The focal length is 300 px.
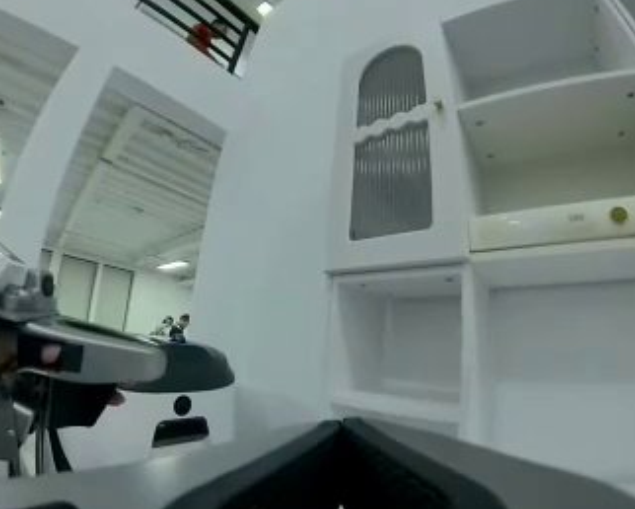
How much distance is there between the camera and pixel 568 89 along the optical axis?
0.407 meters

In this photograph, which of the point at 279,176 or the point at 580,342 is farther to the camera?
the point at 279,176

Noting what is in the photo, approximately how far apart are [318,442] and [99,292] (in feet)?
21.860

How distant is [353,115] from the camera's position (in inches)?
27.65

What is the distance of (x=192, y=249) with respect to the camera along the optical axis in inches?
184.65

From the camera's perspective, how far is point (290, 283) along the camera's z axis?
106.7 centimetres

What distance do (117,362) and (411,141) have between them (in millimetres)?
594

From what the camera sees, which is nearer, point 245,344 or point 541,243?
point 541,243

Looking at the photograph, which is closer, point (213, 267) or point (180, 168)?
point (213, 267)

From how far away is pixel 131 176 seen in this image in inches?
106.05

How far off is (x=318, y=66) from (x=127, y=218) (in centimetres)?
355.4

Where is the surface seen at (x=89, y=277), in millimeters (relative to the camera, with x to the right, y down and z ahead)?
(-4487, 379, 5129)

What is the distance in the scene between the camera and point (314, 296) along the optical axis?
0.974 meters

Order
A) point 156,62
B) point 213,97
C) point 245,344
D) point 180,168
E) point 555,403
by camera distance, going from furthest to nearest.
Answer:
1. point 180,168
2. point 213,97
3. point 156,62
4. point 245,344
5. point 555,403

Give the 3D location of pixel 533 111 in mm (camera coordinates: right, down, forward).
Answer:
(421, -293, 481)

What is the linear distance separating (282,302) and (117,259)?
5.653 meters

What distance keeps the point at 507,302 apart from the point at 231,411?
833 millimetres

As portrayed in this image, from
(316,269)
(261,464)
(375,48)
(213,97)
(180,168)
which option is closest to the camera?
(261,464)

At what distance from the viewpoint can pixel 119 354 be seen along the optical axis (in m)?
0.183

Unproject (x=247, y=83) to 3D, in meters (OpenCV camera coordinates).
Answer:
(-0.486, -1.168, 1.896)

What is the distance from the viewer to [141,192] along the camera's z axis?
3.031 metres

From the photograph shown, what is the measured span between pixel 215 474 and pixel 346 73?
90.7 centimetres

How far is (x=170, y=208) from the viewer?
134.46 inches
